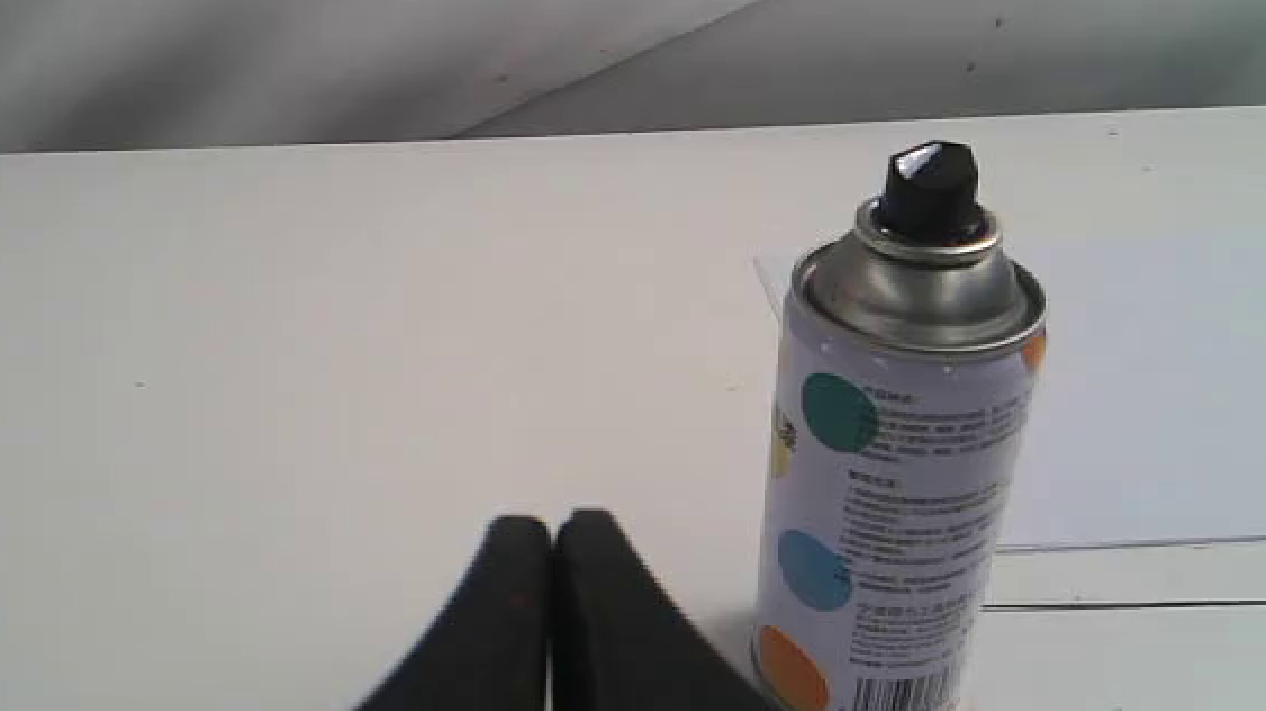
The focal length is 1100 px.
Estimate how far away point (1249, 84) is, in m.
0.772
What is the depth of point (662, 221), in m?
0.593
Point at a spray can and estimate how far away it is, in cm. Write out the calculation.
Location: (914, 329)
Endpoints: (775, 410), (1011, 469)
Apparent size = sqrt((1011 - 775)**2 + (469 - 410)**2) = 243 px
Physical size ~ 5.6 cm
Distance from the camera = focal length * physical size / apparent size = 1100 * 5.6 / 243 = 25.3 cm
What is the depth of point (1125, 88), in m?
0.775
